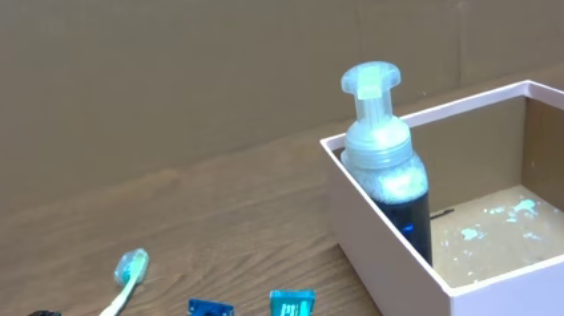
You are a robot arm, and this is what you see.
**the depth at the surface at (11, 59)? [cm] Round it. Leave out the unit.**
51

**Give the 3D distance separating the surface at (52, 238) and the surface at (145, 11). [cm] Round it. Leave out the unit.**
30

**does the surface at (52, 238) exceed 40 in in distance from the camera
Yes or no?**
no

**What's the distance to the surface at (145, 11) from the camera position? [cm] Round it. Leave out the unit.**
52

